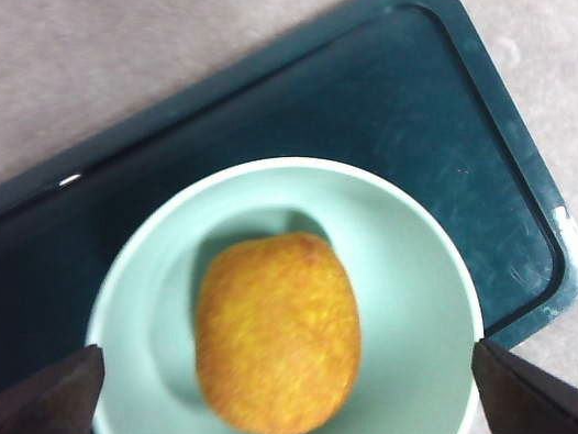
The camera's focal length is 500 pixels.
In this image, the depth of the golden-brown fruit at (277, 334) is roughly 15.7 centimeters.
Of the dark teal plate at (371, 115) and the teal-green bowl at (402, 289), the one sitting further away is the dark teal plate.
The image puts the surface at (63, 6) at a depth of 20.8 centimeters.
Of the surface at (187, 226) and the surface at (376, 110), the more remote from the camera is the surface at (376, 110).
Straight-line distance, the teal-green bowl at (402, 289) to the dark teal plate at (371, 115): 7.8 centimeters.
The surface at (0, 284) has a depth from the camera of 19.4 centimeters.
